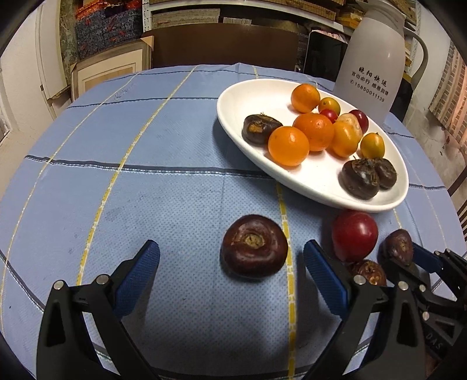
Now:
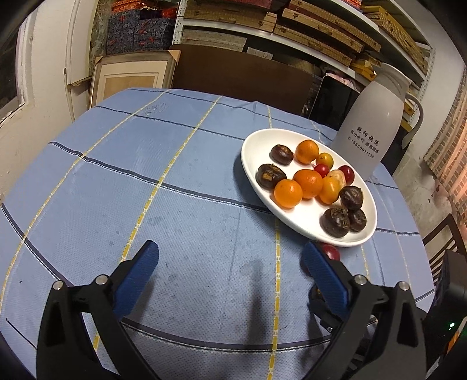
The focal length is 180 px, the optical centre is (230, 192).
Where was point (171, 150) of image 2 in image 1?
[137, 126]
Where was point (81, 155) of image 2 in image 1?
[48, 159]
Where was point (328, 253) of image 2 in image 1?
[360, 225]
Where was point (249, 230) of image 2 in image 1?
[239, 206]
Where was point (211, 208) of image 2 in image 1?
[183, 184]
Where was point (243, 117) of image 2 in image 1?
[225, 78]
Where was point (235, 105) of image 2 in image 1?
[215, 69]
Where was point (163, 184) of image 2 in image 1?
[124, 166]
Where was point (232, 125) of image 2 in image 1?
[212, 87]
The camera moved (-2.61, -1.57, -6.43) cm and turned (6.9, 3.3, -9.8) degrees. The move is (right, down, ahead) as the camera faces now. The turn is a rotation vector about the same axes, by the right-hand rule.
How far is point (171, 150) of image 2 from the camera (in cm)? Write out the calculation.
Match in image 1: (137, 126)
Lens distortion: too large to triangulate
Depth ~ 27.3 cm
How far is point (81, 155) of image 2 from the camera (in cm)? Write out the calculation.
Match in image 1: (48, 159)
Lens distortion: too large to triangulate
Depth ~ 21.8 cm
